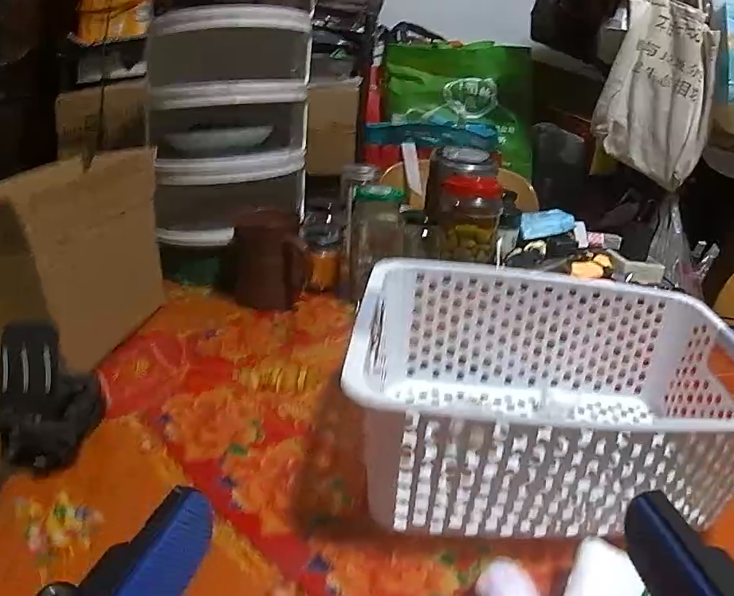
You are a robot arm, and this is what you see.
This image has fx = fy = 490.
How far does point (356, 488) lie from the point of view of this shot?
[A] 34.0 centimeters
[B] 19.4 centimeters
Answer: A
what depth is point (600, 564) at
[A] 47.5 centimeters
[B] 23.3 centimeters
Answer: B
So how far is point (356, 488) from point (210, 306)?
[A] 35.0 centimeters
[B] 68.0 centimeters
Answer: A
How far do you reckon point (57, 258) is from point (365, 34)?
[A] 34.2 centimeters
[B] 139.2 centimeters
[C] 87.1 centimeters
[D] 54.6 centimeters
Answer: C
farther from camera: point (365, 34) than point (303, 312)?
[A] Yes
[B] No
Answer: A
How far does point (600, 564) sit from point (303, 312)?
[A] 29.0 centimeters
[B] 67.9 centimeters
[C] 19.0 centimeters
[D] 44.4 centimeters
Answer: D
Depth to point (210, 306), please.
[A] 102.5 centimeters
[B] 60.4 centimeters
Answer: B
Could you check which is nearer to the camera, point (134, 48) or point (57, 258)?
[A] point (134, 48)
[B] point (57, 258)
Answer: B
